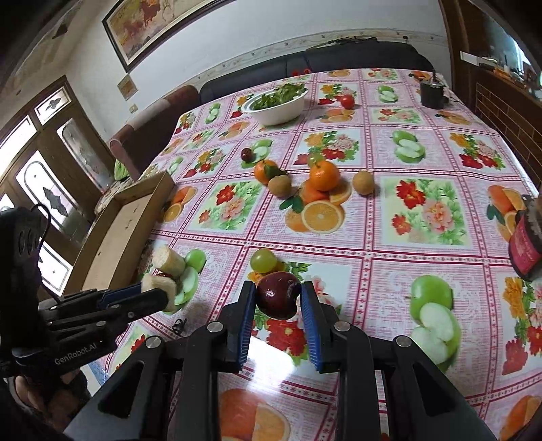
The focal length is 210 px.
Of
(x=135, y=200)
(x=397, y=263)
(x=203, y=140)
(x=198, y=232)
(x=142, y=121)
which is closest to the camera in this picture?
(x=397, y=263)

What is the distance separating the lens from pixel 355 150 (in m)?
0.270

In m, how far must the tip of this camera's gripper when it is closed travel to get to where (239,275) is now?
0.081

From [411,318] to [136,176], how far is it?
172.0 centimetres

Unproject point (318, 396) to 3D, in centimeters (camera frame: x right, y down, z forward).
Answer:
(2.9, 11.1, 10.9)

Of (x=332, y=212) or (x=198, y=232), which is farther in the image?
(x=198, y=232)

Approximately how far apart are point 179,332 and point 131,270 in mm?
144

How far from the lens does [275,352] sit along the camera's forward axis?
0.141m

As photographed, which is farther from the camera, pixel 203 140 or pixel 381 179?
pixel 203 140

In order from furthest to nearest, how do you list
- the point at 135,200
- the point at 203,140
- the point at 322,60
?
the point at 322,60
the point at 203,140
the point at 135,200

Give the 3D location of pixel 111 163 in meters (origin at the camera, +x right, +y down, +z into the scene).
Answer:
(-2.711, -1.159, 2.482)

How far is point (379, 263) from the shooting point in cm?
16.2

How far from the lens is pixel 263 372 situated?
13.2 cm

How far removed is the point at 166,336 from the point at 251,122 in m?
0.479

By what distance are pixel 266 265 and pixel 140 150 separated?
155.4 centimetres

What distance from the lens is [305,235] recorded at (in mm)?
208

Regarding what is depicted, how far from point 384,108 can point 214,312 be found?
18.35 inches

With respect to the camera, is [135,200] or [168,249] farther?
[135,200]

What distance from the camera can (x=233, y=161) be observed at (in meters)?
0.357

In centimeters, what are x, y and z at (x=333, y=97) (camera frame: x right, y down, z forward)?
(13.5, -32.2, 40.7)

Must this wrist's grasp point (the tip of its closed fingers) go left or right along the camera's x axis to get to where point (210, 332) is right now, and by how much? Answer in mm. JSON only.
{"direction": "left", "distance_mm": 28}

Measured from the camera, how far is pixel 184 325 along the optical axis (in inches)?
7.11

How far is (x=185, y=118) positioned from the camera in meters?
0.602

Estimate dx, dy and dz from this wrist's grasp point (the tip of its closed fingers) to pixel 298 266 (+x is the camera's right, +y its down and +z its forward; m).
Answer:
(0.019, -0.007, 0.058)

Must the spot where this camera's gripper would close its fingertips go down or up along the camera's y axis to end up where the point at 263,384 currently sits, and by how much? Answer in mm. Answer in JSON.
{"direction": "down", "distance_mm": 75}

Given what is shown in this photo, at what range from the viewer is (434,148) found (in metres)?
0.217

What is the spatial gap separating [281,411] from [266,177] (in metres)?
0.252
